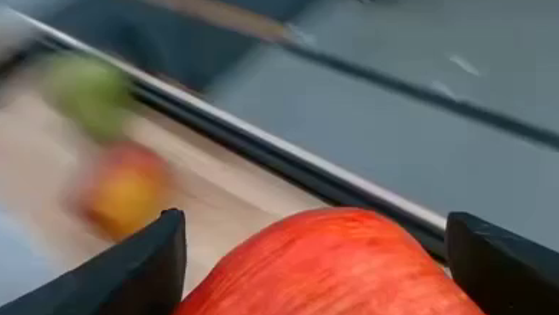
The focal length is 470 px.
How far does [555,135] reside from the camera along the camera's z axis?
4.806 feet

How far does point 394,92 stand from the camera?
1709 millimetres

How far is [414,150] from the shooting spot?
151.3 centimetres

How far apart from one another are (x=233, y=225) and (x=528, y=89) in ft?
5.025

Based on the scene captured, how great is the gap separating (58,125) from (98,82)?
0.320 ft

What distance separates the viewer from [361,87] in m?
1.753

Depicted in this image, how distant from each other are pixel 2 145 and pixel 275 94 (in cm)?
131.5

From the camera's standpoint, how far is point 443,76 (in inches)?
67.69

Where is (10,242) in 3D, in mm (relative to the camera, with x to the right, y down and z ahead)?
(-256, 81, 443)

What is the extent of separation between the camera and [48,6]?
2615 millimetres

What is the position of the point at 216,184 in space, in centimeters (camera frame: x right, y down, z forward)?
(-6.2, 2.6, 45.6)

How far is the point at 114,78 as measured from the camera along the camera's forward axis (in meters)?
0.514

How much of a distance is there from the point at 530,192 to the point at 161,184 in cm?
125.9

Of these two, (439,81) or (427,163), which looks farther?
(439,81)

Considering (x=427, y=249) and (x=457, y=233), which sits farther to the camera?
(x=427, y=249)

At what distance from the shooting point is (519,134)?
1.499 m

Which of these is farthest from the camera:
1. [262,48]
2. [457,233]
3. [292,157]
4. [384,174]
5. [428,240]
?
[262,48]

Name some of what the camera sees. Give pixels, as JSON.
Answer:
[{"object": "red apple", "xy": [342, 311]}]
